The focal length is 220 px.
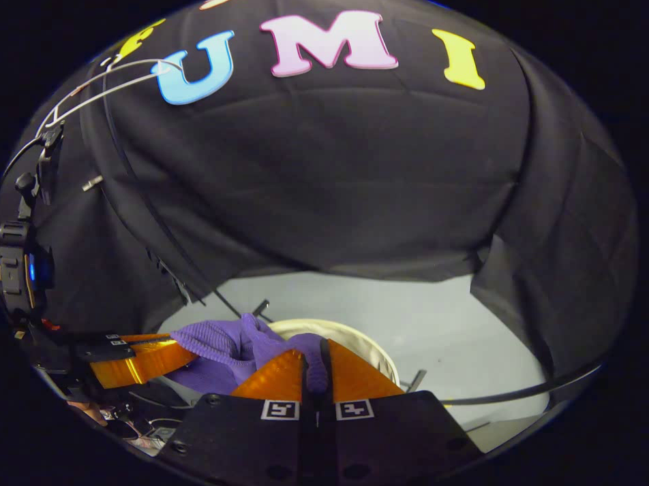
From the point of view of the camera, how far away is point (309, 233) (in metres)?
0.872

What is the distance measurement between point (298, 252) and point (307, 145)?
20.85 inches

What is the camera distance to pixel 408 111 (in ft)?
1.659

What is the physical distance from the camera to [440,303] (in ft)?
2.759

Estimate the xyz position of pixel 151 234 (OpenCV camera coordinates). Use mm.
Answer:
(-851, -54, 831)

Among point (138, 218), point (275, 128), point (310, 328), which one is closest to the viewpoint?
point (310, 328)

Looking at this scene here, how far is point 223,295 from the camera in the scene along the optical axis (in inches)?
42.08

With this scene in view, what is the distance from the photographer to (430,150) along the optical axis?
0.597m

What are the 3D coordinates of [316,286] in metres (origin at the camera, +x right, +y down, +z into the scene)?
(-0.036, 0.234, 1.020)

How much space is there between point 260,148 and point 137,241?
882 mm

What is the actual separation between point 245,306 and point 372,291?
24.63 inches

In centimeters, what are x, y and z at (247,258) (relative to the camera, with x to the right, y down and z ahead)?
(-37.9, 8.5, 102.0)

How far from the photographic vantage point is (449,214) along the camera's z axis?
30.49 inches

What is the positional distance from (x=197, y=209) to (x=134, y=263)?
547 mm

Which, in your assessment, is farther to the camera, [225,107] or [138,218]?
[138,218]

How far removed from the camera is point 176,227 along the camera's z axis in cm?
84.9

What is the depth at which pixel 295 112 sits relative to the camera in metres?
0.524

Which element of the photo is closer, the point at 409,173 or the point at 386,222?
the point at 409,173

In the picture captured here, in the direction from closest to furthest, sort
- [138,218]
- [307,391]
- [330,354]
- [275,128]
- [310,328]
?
[307,391]
[330,354]
[310,328]
[275,128]
[138,218]

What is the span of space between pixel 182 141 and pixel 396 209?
831mm

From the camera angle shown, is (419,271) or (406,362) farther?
(419,271)

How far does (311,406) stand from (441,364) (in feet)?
2.801

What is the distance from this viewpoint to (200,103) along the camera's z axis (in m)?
0.467
